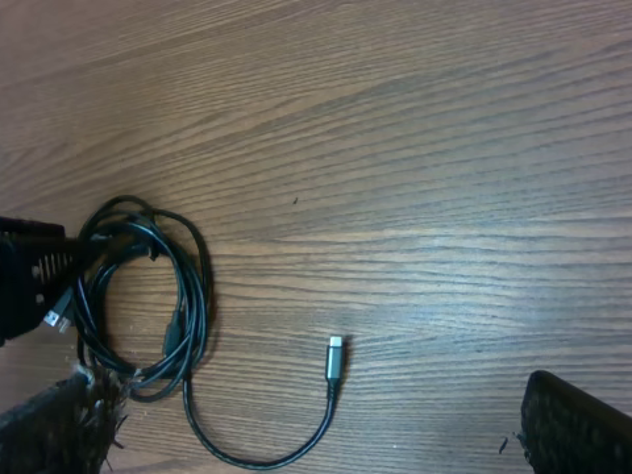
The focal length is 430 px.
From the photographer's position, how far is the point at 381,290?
0.294m

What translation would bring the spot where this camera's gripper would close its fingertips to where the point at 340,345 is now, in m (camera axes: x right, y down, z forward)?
(0.015, 0.039, 0.194)

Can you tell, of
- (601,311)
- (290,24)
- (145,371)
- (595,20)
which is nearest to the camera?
(601,311)

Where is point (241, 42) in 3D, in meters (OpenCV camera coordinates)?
(-0.068, -0.179, 0.393)

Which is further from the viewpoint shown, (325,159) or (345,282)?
(325,159)

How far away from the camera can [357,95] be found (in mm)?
337

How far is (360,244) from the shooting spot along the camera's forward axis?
0.307 metres

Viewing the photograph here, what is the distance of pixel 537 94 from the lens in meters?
0.288

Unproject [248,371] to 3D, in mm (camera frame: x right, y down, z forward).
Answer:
(-49, 99, 314)

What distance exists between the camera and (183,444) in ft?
1.047

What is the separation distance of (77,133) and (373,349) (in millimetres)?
371

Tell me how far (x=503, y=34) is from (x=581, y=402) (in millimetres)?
304

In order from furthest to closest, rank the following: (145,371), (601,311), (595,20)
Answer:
(145,371), (595,20), (601,311)

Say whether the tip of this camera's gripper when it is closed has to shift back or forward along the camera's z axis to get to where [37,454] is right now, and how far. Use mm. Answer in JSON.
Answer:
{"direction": "back", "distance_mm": 25}

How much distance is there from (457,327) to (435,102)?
0.535 ft

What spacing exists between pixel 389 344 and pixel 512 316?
80mm

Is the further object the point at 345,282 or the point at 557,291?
the point at 345,282

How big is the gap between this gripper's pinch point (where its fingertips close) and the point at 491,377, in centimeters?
20.0

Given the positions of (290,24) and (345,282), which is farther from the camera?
(290,24)

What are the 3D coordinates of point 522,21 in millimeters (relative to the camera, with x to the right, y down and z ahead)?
(150, -156, 304)

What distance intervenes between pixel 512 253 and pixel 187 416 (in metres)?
0.258

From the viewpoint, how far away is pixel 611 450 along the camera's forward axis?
0.066 metres

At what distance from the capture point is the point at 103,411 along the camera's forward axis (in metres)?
0.089

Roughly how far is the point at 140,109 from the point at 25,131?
158 millimetres

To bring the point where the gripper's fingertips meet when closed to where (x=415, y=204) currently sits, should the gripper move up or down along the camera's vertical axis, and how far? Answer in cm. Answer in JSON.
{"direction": "up", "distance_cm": 5.7}

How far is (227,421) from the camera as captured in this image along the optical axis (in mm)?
311

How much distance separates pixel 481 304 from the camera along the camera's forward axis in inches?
10.60
